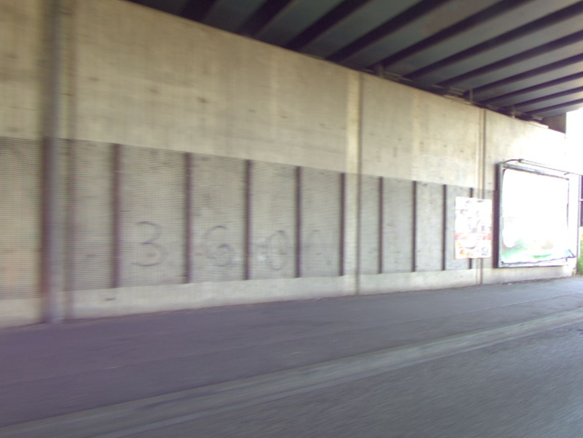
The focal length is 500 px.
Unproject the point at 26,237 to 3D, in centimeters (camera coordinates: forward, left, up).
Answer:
(711, 343, -24)

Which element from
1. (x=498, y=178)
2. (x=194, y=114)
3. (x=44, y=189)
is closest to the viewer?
(x=44, y=189)

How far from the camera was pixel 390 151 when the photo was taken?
10791 mm

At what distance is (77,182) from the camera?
7458 mm

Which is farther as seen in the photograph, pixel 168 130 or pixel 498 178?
pixel 498 178

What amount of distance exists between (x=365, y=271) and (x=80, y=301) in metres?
5.30

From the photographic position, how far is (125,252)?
7795 millimetres

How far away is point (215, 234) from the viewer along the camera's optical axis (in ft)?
28.1

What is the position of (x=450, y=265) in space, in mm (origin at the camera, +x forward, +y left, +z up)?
(11881, -3888, -1087)

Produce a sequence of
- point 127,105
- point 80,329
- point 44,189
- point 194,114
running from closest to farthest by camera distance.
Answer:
point 80,329
point 44,189
point 127,105
point 194,114

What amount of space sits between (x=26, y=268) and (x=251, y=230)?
11.0 ft

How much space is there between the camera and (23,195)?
7.09 meters

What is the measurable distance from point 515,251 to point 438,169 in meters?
3.73

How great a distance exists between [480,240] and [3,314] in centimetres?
1012

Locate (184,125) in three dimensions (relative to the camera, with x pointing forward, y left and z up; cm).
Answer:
(831, 165, 141)

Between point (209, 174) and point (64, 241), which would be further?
point (209, 174)

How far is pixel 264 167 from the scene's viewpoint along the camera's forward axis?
9072mm

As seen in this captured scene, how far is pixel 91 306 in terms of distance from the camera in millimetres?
7524

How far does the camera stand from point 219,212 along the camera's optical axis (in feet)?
28.2

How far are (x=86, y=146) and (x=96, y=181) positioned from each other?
0.48m

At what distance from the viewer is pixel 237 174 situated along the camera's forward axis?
8784mm

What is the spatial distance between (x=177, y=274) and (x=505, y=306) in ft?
18.8

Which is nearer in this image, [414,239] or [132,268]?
[132,268]
